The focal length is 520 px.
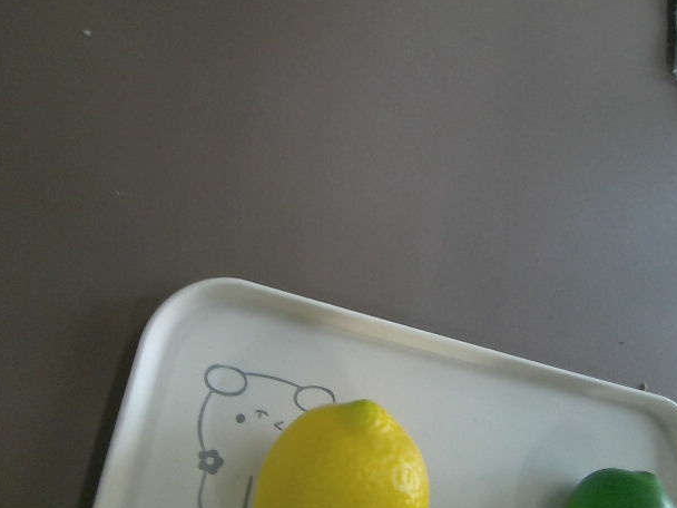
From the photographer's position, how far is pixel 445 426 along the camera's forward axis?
25.8 cm

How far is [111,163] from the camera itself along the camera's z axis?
0.739ft

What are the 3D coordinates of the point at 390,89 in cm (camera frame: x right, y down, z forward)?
(2.8, -8.8, 27.7)

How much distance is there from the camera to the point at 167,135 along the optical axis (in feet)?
0.771

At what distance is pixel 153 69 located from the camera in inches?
9.32

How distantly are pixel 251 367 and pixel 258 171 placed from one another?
0.300 ft

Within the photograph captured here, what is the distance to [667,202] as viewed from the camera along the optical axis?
0.333 meters

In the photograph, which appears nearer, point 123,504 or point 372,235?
point 123,504

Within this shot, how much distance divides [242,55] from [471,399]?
0.206 m

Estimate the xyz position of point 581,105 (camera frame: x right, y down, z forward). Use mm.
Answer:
(150, -92, 321)

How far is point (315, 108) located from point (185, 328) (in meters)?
0.125

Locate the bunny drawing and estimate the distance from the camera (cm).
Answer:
(244, 414), 22.7 cm

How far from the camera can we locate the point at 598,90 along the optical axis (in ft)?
1.073

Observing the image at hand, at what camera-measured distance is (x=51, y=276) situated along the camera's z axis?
0.211 meters

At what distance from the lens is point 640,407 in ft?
0.975

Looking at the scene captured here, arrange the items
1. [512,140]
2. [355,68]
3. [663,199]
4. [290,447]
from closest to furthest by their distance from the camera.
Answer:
[290,447] < [355,68] < [512,140] < [663,199]

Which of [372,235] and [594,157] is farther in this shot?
[594,157]

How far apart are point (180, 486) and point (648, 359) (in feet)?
0.885
